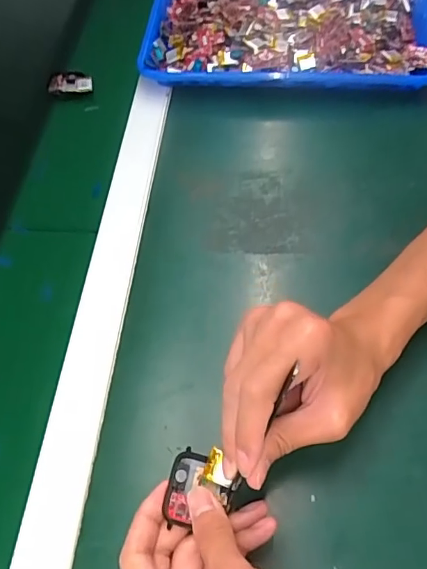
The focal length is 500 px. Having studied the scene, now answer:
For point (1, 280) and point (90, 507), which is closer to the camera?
point (90, 507)

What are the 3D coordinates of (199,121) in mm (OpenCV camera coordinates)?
(-16, -179, 544)

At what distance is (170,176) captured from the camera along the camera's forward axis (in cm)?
48.9

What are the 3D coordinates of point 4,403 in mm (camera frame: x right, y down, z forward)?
(-165, 94, 392)

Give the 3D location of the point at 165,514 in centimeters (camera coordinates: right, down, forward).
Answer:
(-2.9, 14.0, 30.1)

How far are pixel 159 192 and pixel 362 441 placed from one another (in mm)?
284

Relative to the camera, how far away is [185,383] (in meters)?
0.385

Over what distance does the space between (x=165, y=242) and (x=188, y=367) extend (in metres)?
0.119

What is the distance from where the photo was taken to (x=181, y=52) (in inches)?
22.31

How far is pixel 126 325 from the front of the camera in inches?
16.24

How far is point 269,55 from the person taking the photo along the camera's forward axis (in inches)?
21.15

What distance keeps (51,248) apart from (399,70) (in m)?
0.407

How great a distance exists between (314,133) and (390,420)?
1.010ft

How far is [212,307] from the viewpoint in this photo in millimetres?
423

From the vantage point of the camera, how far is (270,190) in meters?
0.479

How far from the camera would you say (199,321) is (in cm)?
41.6

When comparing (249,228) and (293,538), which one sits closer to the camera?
(293,538)

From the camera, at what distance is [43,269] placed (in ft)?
1.505

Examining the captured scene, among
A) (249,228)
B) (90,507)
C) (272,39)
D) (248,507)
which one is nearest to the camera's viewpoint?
(248,507)

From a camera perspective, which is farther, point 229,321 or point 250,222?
point 250,222

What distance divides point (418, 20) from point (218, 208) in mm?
356

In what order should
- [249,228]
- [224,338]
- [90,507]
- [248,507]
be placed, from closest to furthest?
1. [248,507]
2. [90,507]
3. [224,338]
4. [249,228]

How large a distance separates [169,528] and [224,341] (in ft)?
0.492
